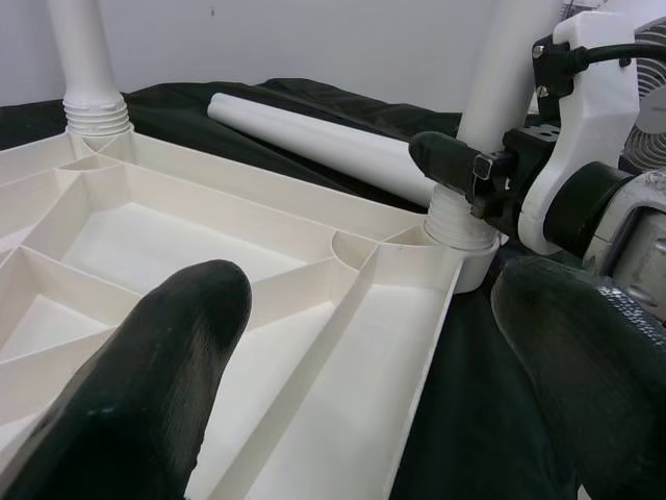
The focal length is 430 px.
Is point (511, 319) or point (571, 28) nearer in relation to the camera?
point (511, 319)

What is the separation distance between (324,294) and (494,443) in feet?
0.445

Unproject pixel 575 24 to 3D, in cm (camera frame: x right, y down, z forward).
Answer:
(10.9, -10.2, 19.5)

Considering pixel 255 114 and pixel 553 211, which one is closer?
pixel 553 211

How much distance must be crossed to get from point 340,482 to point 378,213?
0.637ft

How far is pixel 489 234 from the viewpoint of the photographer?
30.1 cm

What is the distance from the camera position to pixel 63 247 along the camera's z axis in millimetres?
306

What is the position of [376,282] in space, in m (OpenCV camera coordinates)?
(0.028, 0.025, 0.314)

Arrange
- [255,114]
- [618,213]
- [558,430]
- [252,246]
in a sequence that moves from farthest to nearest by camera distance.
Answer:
[255,114] > [252,246] > [618,213] > [558,430]

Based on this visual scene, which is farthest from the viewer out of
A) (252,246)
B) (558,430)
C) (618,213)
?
(252,246)

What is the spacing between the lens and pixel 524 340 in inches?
3.60

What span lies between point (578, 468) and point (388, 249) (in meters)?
0.235

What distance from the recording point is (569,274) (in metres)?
0.084

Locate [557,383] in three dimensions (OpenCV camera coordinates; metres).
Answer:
(0.041, 0.025, 0.079)

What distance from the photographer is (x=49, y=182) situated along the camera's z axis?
0.317 m

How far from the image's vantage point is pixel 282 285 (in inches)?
10.72

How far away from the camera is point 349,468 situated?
0.649 ft

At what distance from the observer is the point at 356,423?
0.220 metres

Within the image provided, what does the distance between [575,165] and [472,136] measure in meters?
0.072

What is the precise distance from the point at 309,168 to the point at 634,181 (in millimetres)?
360

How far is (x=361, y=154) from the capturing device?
445 mm

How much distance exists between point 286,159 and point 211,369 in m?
0.441
